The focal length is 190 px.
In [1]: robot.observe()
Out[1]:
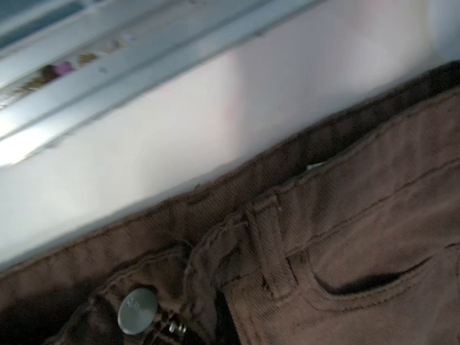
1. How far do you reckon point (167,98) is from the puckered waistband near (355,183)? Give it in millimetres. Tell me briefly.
Straight line: 111 mm.
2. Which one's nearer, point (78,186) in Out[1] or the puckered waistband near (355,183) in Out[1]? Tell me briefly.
Pretty sure it's point (78,186) in Out[1].
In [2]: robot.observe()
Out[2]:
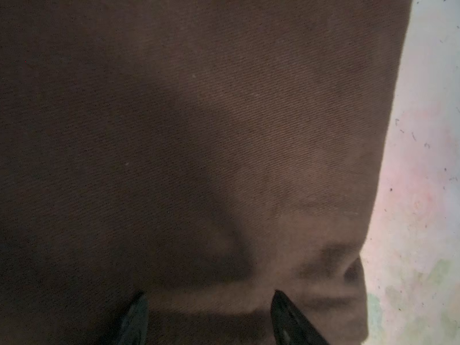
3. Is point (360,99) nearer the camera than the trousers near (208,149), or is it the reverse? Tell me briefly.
That's the trousers near (208,149).
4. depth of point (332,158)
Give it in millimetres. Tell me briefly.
Somewhere near 112 mm.
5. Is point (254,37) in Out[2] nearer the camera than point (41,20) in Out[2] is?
No
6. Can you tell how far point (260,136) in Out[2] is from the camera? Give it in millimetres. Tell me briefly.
Maybe 97 mm.
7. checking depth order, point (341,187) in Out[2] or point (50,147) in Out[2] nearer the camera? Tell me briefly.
I'd say point (50,147) in Out[2].
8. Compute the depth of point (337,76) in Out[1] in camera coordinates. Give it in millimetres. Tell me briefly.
Estimated at 116 mm.
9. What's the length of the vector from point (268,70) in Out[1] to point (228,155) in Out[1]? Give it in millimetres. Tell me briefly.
Somewhere around 45 mm.
